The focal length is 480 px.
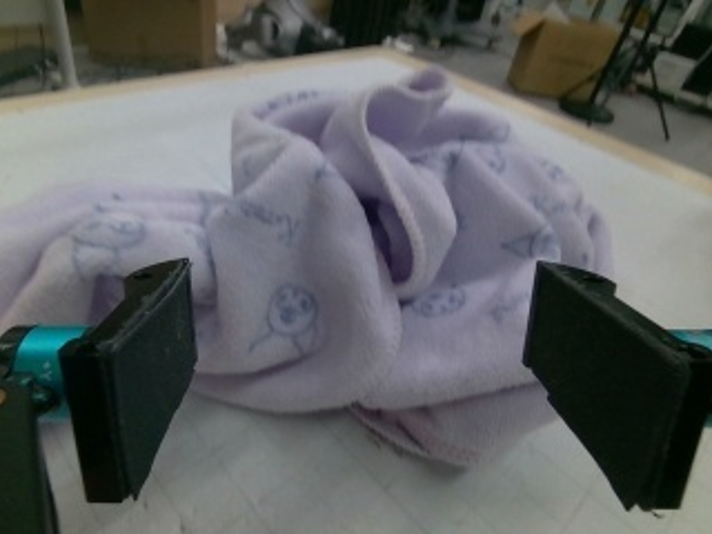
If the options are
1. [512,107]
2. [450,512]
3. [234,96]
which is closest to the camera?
[450,512]

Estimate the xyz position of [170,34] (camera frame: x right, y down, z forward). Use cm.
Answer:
(-78.6, -98.3, 197.0)

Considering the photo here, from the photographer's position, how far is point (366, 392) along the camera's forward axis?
158mm

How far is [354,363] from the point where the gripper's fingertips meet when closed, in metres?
0.046

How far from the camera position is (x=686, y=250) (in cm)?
33.8

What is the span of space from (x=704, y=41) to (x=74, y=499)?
3.653 metres

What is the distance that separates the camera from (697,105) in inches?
112.76

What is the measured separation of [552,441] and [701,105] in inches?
132.66

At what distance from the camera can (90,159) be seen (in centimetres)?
29.5

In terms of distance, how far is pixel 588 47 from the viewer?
250.7cm

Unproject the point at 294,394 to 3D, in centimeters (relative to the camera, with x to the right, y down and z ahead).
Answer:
(-2.1, 4.3, 16.3)

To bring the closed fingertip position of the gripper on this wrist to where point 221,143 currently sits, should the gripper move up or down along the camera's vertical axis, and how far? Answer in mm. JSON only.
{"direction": "up", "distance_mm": 97}

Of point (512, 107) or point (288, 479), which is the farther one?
point (512, 107)

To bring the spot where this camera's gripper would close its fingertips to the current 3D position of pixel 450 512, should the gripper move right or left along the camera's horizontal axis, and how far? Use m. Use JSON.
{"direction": "right", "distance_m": 0.032}

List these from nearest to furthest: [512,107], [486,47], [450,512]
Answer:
1. [450,512]
2. [512,107]
3. [486,47]

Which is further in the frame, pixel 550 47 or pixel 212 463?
pixel 550 47

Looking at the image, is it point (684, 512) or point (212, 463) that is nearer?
point (212, 463)

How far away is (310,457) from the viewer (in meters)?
0.172

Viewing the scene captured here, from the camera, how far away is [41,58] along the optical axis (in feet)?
5.927

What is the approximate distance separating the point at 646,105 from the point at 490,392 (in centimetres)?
321.5

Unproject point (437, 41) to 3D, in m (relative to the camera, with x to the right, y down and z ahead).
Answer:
(0.521, -1.471, 3.190)

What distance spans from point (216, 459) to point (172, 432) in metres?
0.019

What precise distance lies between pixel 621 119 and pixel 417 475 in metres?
2.861

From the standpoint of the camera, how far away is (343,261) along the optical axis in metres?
0.145

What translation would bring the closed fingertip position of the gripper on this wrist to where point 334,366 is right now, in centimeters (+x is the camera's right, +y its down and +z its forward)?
(-0.7, 2.5, 4.3)

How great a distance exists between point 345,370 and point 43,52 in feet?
7.407

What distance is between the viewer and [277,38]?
91.28 inches
